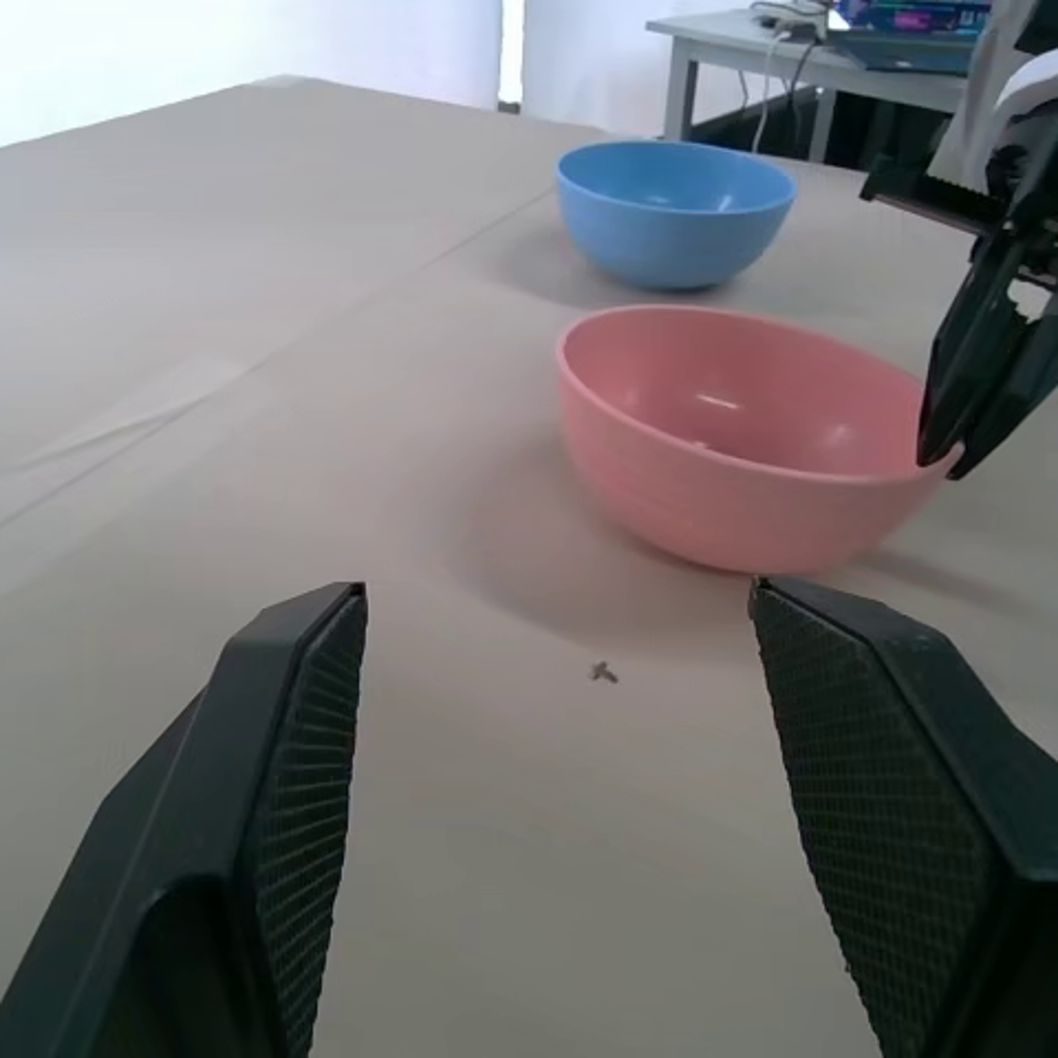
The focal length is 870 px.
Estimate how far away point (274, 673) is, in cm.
7.4
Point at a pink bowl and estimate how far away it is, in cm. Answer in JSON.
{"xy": [748, 441], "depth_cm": 34.5}
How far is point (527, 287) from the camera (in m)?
0.50
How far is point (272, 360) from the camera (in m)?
0.43
